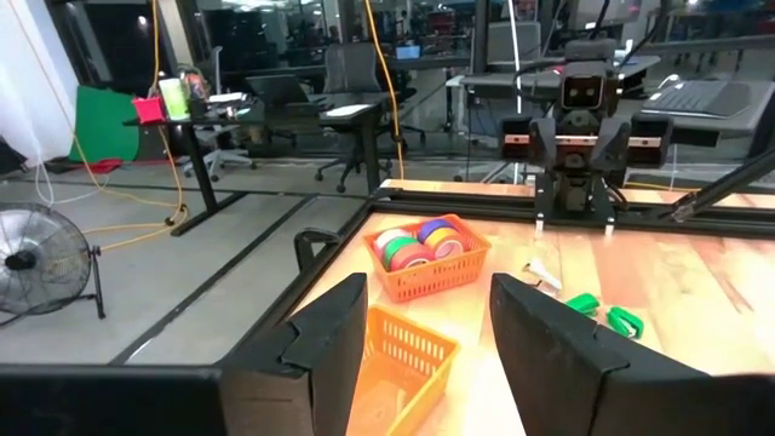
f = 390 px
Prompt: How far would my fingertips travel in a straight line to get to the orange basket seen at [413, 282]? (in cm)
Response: Roughly 40.2 centimeters

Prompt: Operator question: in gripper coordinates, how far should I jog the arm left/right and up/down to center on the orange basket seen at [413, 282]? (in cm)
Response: 1.7 centimeters to the right / 19.1 centimeters down

